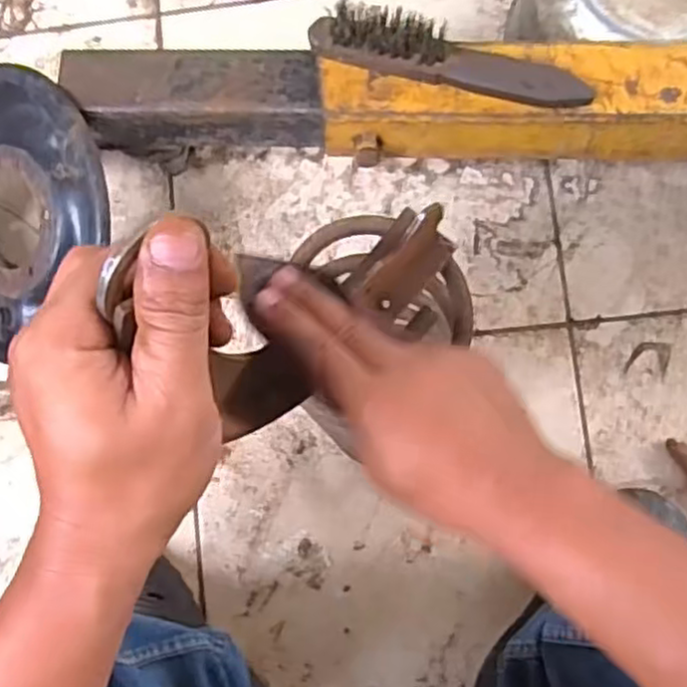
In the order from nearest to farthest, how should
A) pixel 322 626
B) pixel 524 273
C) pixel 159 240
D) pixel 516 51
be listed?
pixel 159 240, pixel 516 51, pixel 322 626, pixel 524 273

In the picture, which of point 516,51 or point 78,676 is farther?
point 516,51

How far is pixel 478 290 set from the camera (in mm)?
756

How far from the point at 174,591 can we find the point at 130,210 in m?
0.406

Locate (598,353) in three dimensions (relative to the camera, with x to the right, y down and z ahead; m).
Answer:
(0.260, 0.013, 0.742)

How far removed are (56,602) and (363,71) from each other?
51.9cm

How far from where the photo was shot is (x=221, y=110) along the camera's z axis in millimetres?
632

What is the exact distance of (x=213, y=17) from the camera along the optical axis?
81.7 cm

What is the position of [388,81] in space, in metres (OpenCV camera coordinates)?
(0.036, -0.215, 0.614)

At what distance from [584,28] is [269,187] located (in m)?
0.335

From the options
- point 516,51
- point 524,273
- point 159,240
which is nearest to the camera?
point 159,240

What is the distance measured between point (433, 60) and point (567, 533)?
42.9 cm

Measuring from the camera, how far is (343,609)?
69.0 cm

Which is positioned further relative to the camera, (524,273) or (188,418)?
(524,273)

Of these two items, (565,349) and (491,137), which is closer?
(491,137)

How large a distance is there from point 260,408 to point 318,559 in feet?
1.281

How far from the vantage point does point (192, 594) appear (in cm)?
68.4

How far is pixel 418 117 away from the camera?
0.614 metres

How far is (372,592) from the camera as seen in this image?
2.275 ft

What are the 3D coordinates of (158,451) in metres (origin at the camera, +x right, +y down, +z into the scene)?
(-0.058, 0.034, 0.217)

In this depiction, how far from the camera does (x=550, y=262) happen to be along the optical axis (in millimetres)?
758

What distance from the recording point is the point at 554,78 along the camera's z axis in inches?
23.39

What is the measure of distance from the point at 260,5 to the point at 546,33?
1.005 ft
